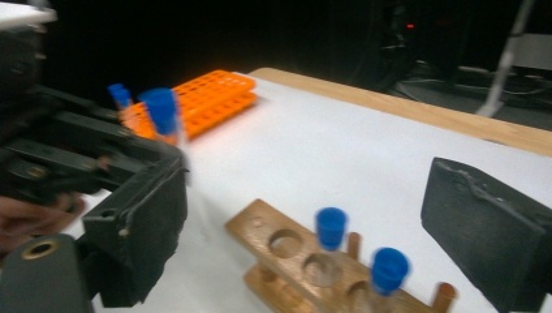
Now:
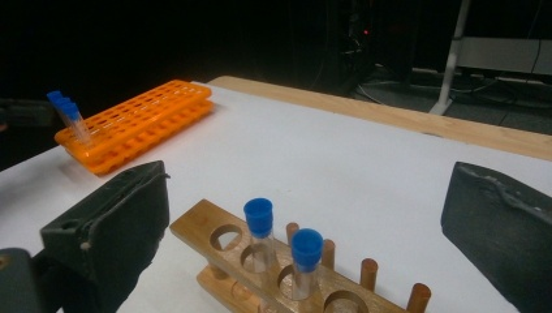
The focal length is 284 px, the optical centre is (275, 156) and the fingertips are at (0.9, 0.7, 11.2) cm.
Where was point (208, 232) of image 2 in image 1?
[265, 235]
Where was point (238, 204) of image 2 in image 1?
[288, 205]
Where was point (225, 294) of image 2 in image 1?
[273, 298]
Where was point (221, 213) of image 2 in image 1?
[279, 216]
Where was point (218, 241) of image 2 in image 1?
[273, 245]
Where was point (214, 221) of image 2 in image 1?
[270, 223]
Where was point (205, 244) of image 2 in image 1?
[261, 248]
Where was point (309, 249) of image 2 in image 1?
[391, 272]
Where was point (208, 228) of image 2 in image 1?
[265, 231]
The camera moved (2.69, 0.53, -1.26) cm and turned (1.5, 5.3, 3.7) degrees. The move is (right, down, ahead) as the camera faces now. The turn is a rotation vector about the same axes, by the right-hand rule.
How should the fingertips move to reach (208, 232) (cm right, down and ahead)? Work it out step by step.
Same point in image 1: (265, 235)
Lens distortion: small
With the camera's turn undone = (265, 235) rotated by (-1.5, -5.3, -3.7) degrees = (244, 245)
Shift in x = 244 - 208 = 36 px
Pixels from centre = 244 - 275 = -31 px
Depth = (focal length * move right - pixels from centre * move ahead) / shift = (284 * 2.69 - (-31) * (-1.26)) / 36 = (763.96 - 39.06) / 36 = 724.9 / 36 = 20.1 cm
Right of the camera = (x - centre x) * depth / focal length = (208 - 275) * 20.1 / 284 = -4.7 cm
Down from the camera = (y - centre y) * depth / focal length = (232 - 156) * 20.1 / 284 = 5.4 cm
From the fingertips = (right, down, depth) - fingertips = (-4.7, 5.4, 20.1) - (0.9, 0.7, 11.2) = (-5.6, 4.7, 8.9) cm
If I closed now, would that point be between the fingertips? no
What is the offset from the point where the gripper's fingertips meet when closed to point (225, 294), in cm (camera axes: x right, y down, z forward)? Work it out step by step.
Same point in image 1: (273, 298)
Lens distortion: small
With the camera's turn undone = (273, 298) rotated by (-1.5, -5.3, -3.7) degrees = (256, 309)
Shift in x = 256 - 225 = 31 px
Pixels from centre = 256 - 275 = -19 px
Depth = (focal length * move right - pixels from centre * move ahead) / shift = (284 * 2.69 - (-19) * (-1.26)) / 31 = (763.96 - 23.94) / 31 = 740.02 / 31 = 23.9 cm
Right of the camera = (x - centre x) * depth / focal length = (225 - 275) * 23.9 / 284 = -4.2 cm
Down from the camera = (y - centre y) * depth / focal length = (294 - 156) * 23.9 / 284 = 11.6 cm
From the fingertips = (right, down, depth) - fingertips = (-4.2, 11.6, 23.9) - (0.9, 0.7, 11.2) = (-5.1, 10.9, 12.7) cm
If I closed now, would that point be between the fingertips? no
